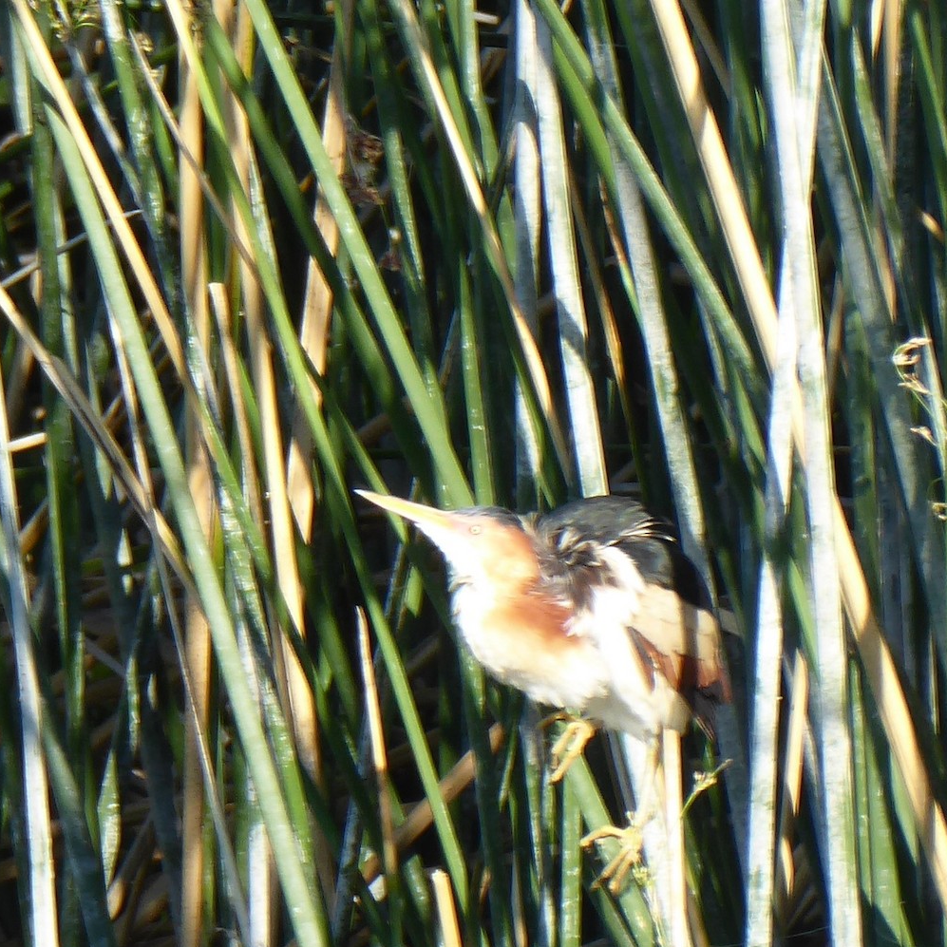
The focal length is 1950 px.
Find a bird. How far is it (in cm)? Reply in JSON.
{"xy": [582, 620], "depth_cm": 91.9}
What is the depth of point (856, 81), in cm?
81.0
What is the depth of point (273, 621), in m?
0.87
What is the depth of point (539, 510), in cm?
92.1
